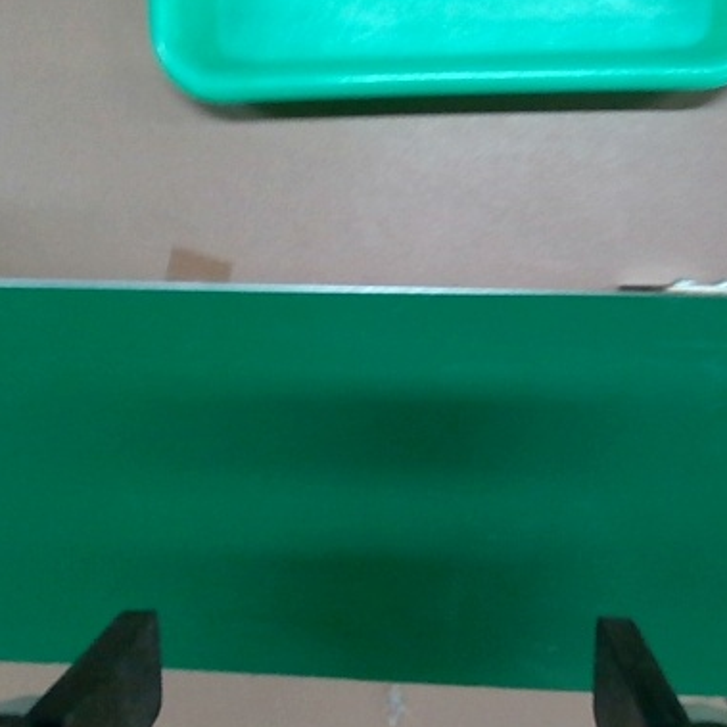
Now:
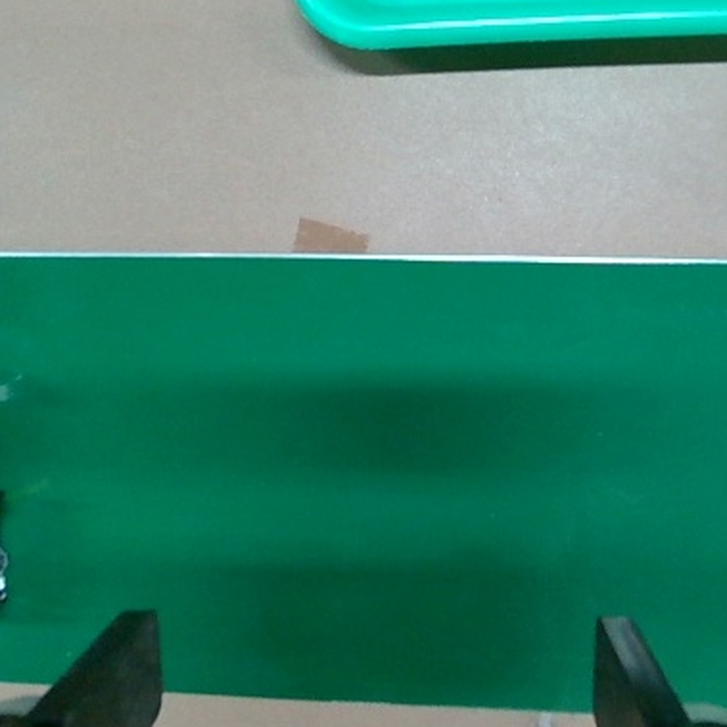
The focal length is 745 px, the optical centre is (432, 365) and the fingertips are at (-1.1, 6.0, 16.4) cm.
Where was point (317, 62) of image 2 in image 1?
[182, 111]
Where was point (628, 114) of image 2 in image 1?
[455, 157]
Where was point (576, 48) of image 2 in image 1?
[409, 101]
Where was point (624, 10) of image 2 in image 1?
[451, 68]
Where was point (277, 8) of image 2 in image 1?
[147, 63]
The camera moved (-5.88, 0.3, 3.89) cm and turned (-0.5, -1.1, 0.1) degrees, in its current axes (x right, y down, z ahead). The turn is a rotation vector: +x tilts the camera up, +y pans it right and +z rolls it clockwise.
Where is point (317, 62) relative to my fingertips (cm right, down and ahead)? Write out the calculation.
Match in image 1: (182, 111)
Lens distortion: small
With the camera's turn undone = (182, 111) rotated by (0.5, 1.1, -0.1) degrees = (197, 106)
Parallax in x = 197 − 317 = -120 px
Pixels from centre = 197 − 432 = -235 px
Depth = (focal length × move right − pixels from centre × move ahead) / parallax = (745 × (-5.88) − (-235) × 3.89) / (-120) = (-4380.6 − (-914.15)) / (-120) = -3466.45 / (-120) = 28.9 cm
Right of the camera ≈ -4.5 cm
Down from the camera ≈ -11.9 cm
From the fingertips = (right, down, depth) − fingertips = (-4.5, -11.9, 28.9) − (-1.1, 6.0, 16.4) = (-3.4, -17.9, 12.5) cm
Is that point where the fingertips would close? no
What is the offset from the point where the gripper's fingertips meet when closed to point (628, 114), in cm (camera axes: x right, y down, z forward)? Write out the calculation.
Match in image 1: (455, 157)
Lens distortion: small
With the camera's turn undone = (455, 157) rotated by (0.5, 1.1, -0.1) degrees = (469, 150)
Parallax in x = 469 − 628 = -159 px
Pixels from centre = 469 − 432 = 37 px
Depth = (focal length × move right − pixels from centre × move ahead) / parallax = (745 × (-5.88) − 37 × 3.89) / (-159) = (-4380.6 − 143.93) / (-159) = -4524.53 / (-159) = 28.5 cm
Right of the camera = (x − centre x) × depth / focal length = (628 − 432) × 28.5 / 745 = 7.5 cm
Down from the camera = (y − centre y) × depth / focal length = (114 − 365) × 28.5 / 745 = -9.6 cm
From the fingertips = (right, down, depth) − fingertips = (7.5, -9.6, 28.5) − (-1.1, 6.0, 16.4) = (8.6, -15.6, 12.1) cm
Is that point where the fingertips would close? no
